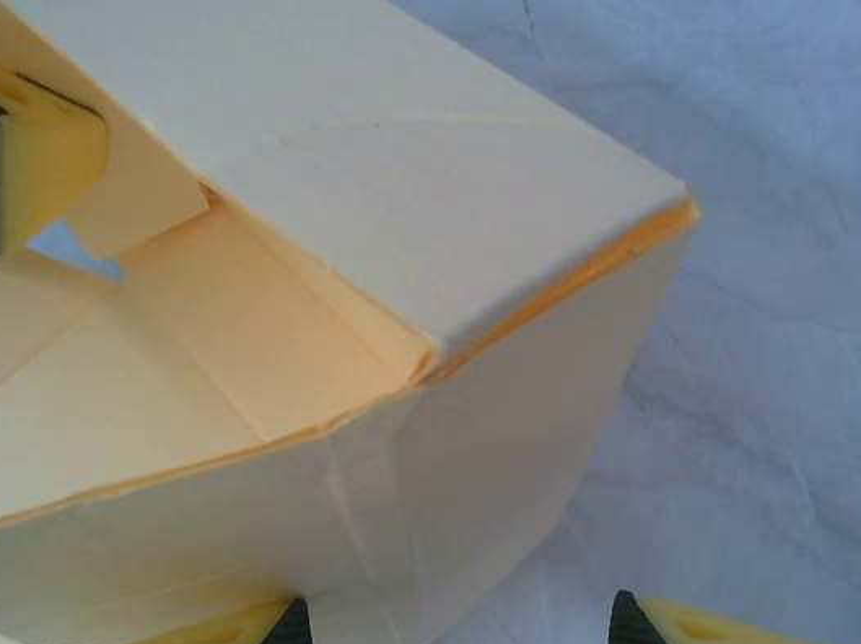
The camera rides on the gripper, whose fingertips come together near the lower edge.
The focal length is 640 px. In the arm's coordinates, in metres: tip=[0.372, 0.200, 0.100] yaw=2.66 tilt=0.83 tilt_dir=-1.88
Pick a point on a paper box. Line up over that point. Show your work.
Paper box: pixel (371, 166)
Going straight down, the gripper lands at: (516, 631)
Error right in the image ≈ -0.005 m
Error up in the image ≈ 0.055 m
Image right, in the arm's axes = (cos(yaw), sin(yaw)) = (cos(2.66), sin(2.66)) = (-0.886, 0.463)
Image up, in the arm's axes = (-sin(yaw), cos(yaw)) = (-0.463, -0.886)
Move = error right × image right + error up × image up = -0.005 × (-0.886, 0.463) + 0.055 × (-0.463, -0.886) = (-0.021, -0.051) m
Target = tip + move = (0.372, 0.200) + (-0.021, -0.051) = (0.351, 0.149) m
Length of the move = √((-0.021)² + (-0.051)²) = 0.055 m
Lined up already (within 0.02 m)? 0.055 ≥ 0.02, so no
